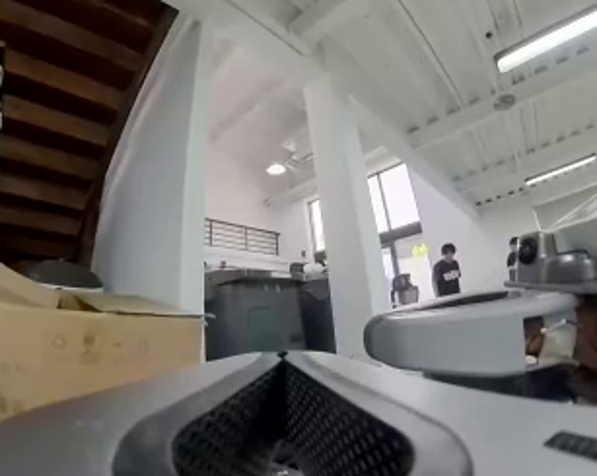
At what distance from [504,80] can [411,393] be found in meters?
3.54

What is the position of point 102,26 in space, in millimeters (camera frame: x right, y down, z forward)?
(-1218, -1292, 1302)

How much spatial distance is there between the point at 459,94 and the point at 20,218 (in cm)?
426.5

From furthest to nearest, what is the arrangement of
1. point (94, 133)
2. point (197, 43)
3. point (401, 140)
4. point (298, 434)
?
point (401, 140) > point (94, 133) > point (197, 43) > point (298, 434)

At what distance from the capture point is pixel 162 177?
131.1 centimetres

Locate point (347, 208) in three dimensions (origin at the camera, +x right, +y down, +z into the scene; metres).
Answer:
(0.274, -0.161, 1.631)

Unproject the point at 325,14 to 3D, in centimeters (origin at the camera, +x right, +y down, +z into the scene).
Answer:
(19.7, -143.9, 157.2)

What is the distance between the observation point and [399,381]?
8.2 centimetres

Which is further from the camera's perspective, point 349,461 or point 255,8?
point 255,8

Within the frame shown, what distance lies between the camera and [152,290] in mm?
1171

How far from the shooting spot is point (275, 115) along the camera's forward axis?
2.88 meters

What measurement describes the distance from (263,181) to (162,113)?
2585mm

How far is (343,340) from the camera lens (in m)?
1.53

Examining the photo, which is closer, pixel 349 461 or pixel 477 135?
pixel 349 461

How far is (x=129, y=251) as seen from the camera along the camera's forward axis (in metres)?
1.52

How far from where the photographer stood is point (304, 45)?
1.76m

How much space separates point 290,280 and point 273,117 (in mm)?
2065

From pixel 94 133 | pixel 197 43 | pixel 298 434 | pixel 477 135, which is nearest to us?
pixel 298 434

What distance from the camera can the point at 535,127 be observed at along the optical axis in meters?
3.19

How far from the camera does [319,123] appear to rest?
1.87 metres

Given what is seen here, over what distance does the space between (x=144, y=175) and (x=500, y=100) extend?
115.89 inches

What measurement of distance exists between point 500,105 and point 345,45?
1532mm

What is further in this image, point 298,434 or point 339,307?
point 339,307
